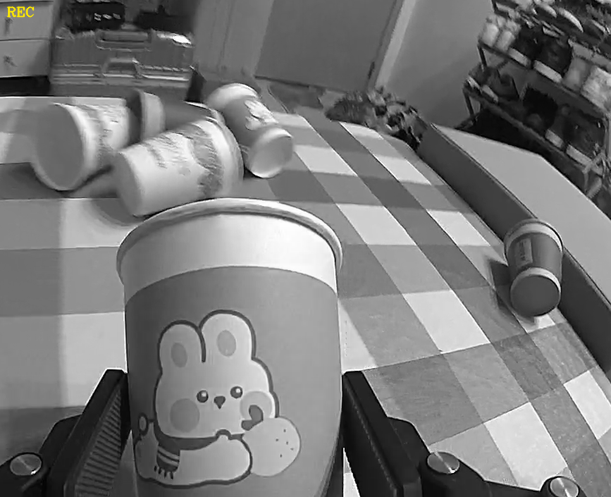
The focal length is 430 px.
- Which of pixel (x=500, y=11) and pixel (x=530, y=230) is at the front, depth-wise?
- Pixel (x=530, y=230)
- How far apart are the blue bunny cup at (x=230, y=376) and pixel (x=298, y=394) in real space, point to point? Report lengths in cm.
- 1.6 centimetres
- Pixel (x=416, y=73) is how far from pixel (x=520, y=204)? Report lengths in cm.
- 201.5 centimetres
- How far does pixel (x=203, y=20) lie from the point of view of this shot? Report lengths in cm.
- 142.0 centimetres
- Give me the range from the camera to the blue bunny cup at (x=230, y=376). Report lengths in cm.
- 8.8 centimetres
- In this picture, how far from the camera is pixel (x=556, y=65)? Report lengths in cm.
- 121.5 centimetres
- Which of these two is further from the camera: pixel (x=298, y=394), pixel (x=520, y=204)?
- Pixel (x=520, y=204)
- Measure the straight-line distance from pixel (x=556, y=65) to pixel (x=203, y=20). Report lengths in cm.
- 126.6 centimetres
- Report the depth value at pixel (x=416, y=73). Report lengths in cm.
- 224.5 centimetres
